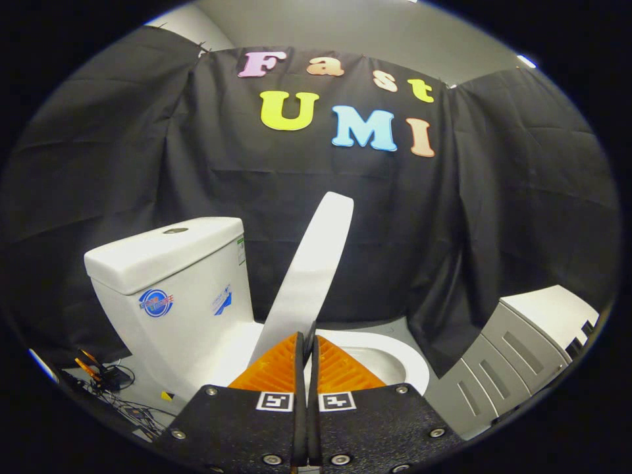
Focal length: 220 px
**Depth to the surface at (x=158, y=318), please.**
~20.3 cm

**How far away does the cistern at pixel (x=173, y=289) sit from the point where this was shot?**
~23.9 cm

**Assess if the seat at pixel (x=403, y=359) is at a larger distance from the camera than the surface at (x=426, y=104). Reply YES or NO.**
NO

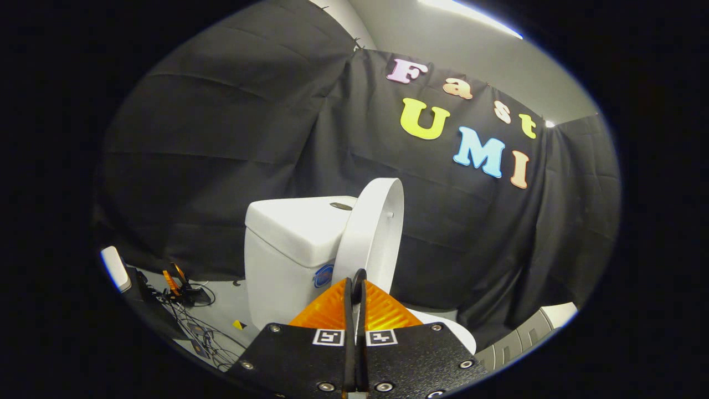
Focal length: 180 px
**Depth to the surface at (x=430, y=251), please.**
~96.2 cm

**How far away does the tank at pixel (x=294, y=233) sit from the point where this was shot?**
~17.6 cm

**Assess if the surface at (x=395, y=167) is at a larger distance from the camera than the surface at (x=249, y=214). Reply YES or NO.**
YES

